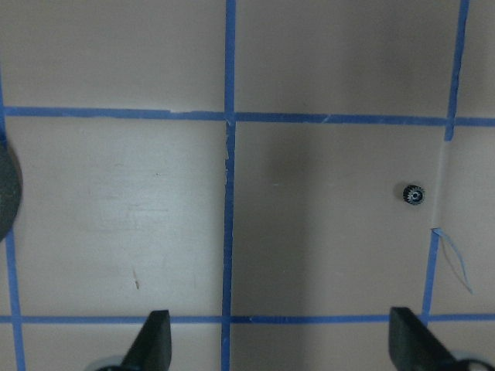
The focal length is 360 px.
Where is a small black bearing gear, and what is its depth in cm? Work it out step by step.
Location: (413, 195)
Edge pixels: (403, 195), (424, 195)
Size in pixels = 424 - 403 = 21 px
Actual size ~ 2.4 cm
Depth = focal length * actual size / size in pixels = 360 * 2.4 / 21 = 41.1 cm
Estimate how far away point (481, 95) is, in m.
0.39
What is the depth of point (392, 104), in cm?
38.8
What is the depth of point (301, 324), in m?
0.43
